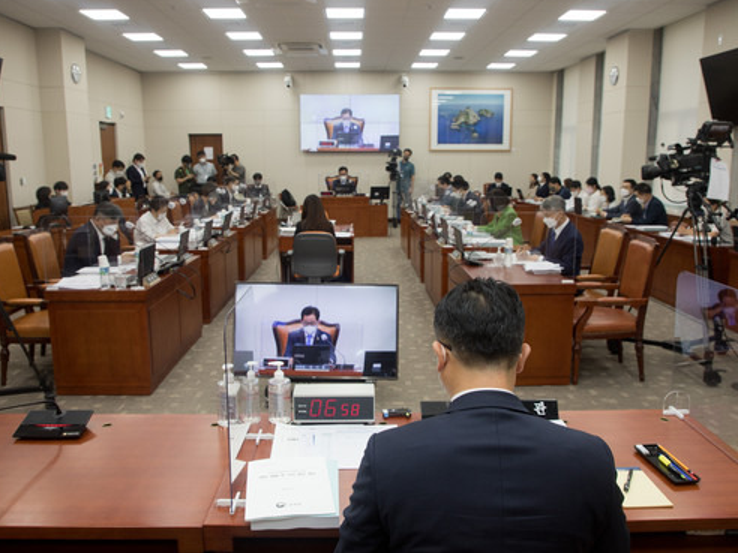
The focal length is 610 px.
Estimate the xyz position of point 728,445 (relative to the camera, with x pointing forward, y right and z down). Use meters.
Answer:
(2.01, 1.19, 0.56)

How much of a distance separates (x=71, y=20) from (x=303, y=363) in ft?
28.8

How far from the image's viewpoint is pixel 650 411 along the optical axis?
231cm

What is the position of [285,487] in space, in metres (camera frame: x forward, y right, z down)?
(1.69, -0.23, 0.59)

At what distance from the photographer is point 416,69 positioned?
47.1 feet

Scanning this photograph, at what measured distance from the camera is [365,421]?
84.7 inches

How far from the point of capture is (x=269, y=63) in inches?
526

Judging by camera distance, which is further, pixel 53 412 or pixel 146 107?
pixel 146 107

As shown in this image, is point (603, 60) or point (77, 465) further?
point (603, 60)

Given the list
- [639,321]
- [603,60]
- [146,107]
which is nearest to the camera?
[639,321]

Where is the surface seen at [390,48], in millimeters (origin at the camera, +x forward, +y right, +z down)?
(11629, 414, -4346)

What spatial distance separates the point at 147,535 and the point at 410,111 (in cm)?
1399

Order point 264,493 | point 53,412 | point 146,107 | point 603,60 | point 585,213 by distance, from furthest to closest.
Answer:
point 146,107, point 603,60, point 585,213, point 53,412, point 264,493

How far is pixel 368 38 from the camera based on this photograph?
1064 cm

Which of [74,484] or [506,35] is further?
[506,35]

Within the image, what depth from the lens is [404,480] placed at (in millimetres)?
1063

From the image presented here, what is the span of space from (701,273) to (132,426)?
14.3ft

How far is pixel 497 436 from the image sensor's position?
106 centimetres

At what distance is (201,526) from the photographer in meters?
1.59

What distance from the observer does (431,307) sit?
6.63 m

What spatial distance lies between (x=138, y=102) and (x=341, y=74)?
15.8ft

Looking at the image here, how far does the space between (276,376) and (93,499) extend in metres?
0.69

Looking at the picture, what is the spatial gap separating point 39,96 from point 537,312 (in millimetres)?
9148
